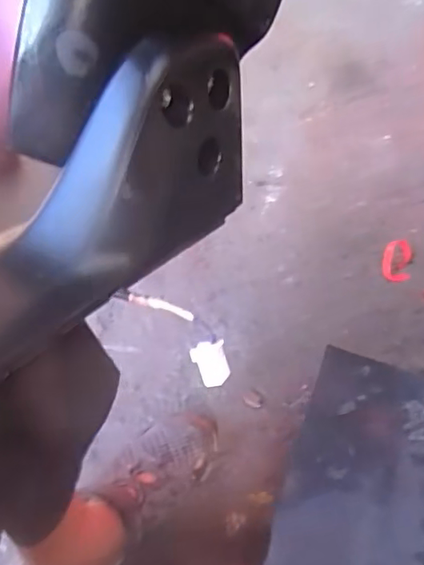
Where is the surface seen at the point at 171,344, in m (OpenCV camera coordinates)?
(-0.054, 0.094, 0.831)

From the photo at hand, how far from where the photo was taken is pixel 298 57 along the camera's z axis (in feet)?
3.44

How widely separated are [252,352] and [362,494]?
0.43 metres

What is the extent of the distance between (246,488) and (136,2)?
2.065 ft

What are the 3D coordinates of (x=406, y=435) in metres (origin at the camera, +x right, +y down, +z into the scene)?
(0.145, 0.114, 0.384)

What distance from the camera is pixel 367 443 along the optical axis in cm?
39.3

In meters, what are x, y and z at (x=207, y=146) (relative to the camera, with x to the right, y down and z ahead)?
(0.000, -0.055, 0.229)

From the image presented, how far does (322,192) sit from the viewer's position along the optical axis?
0.93m

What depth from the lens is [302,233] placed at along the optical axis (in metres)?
0.89

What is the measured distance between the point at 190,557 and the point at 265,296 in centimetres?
37.5

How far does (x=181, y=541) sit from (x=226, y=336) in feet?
0.93

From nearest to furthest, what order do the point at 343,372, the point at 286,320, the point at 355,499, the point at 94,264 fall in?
1. the point at 94,264
2. the point at 355,499
3. the point at 343,372
4. the point at 286,320

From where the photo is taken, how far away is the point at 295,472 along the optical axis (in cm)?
40.1

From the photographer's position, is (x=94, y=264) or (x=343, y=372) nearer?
(x=94, y=264)

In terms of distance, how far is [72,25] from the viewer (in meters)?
0.20

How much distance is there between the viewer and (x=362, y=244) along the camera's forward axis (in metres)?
0.86

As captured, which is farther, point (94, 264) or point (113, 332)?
point (113, 332)

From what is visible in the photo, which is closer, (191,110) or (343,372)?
(191,110)

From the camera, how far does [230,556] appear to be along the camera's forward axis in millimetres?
651

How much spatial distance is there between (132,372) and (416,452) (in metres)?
0.51

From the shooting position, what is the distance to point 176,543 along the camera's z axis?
67.7 centimetres

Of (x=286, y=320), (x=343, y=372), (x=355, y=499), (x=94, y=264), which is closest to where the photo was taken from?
(x=94, y=264)

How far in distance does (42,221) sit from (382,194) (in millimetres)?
786
